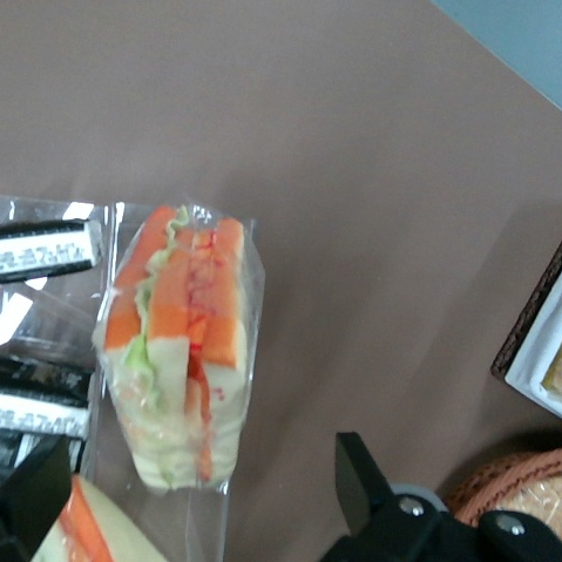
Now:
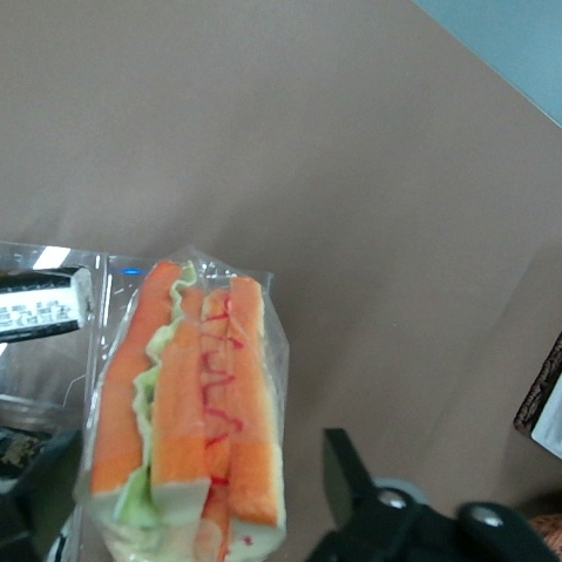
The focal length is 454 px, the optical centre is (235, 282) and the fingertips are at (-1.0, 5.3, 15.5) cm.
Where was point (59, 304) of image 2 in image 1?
[75, 246]
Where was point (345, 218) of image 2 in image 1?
[334, 182]
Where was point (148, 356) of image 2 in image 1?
[147, 270]
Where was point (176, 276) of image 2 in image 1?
[171, 217]
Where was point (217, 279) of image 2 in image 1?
[206, 220]
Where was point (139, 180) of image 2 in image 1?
[142, 145]
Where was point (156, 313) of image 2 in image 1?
[154, 243]
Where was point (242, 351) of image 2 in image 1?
[221, 268]
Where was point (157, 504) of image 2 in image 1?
[153, 362]
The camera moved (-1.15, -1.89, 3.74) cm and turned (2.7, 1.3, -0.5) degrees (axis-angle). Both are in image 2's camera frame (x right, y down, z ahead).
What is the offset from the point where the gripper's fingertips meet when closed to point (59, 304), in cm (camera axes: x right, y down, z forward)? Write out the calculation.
Same point in image 1: (75, 246)
Lens distortion: small
Without the rotation = (75, 246) rotated by (-2.7, -1.3, 0.5) degrees = (64, 266)
Disparity in y = 266 - 304 = -38 px
Pixels from centre = 266 - 282 = -16 px
Depth = (focal length * move down - pixels from centre * move ahead) / disparity = (454 * (-1.89) - (-16) * 3.74) / (-38) = (-858.06 - (-59.84)) / (-38) = -798.22 / (-38) = 21.0 cm
Right of the camera = (x - centre x) * depth / focal length = (59 - 235) * 21.0 / 454 = -8.1 cm
Down from the camera = (y - centre y) * depth / focal length = (304 - 282) * 21.0 / 454 = 1.0 cm
Offset = (right, down, depth) - fingertips = (-8.1, 1.0, 21.0) - (-1.0, 5.3, 15.5) = (-7.1, -4.3, 5.5) cm
Between the fingers? no
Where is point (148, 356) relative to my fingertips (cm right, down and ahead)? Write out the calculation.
Same point in image 1: (147, 270)
Lens distortion: small
Without the rotation = (147, 270) rotated by (-2.7, -1.3, 0.5) degrees = (136, 291)
Disparity in y = 291 - 356 = -65 px
Pixels from centre = 291 - 282 = 9 px
Depth = (focal length * move down - pixels from centre * move ahead) / disparity = (454 * (-1.89) - 9 * 3.74) / (-65) = (-858.06 - 33.66) / (-65) = -891.72 / (-65) = 13.7 cm
Right of the camera = (x - centre x) * depth / focal length = (148 - 235) * 13.7 / 454 = -2.6 cm
Down from the camera = (y - centre y) * depth / focal length = (356 - 282) * 13.7 / 454 = 2.2 cm
Offset = (right, down, depth) - fingertips = (-2.6, 2.2, 13.7) - (-1.0, 5.3, 15.5) = (-1.6, -3.1, -1.8) cm
Between the fingers? no
